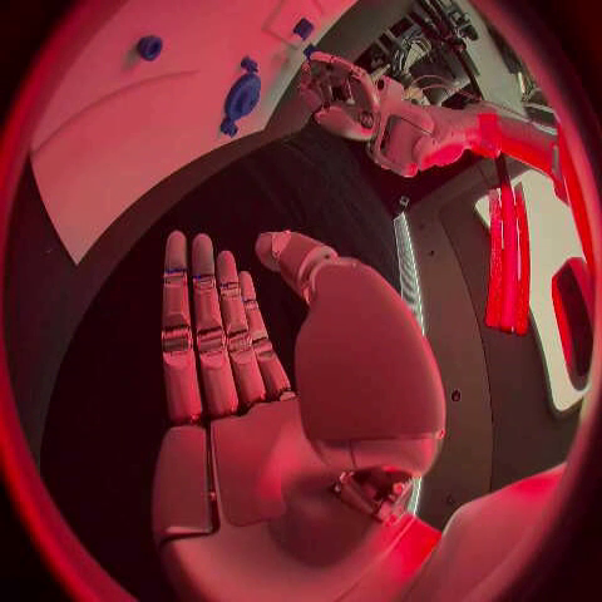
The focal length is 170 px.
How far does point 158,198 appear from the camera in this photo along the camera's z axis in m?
0.153

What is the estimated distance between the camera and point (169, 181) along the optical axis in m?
0.161

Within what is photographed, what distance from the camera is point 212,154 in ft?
0.725
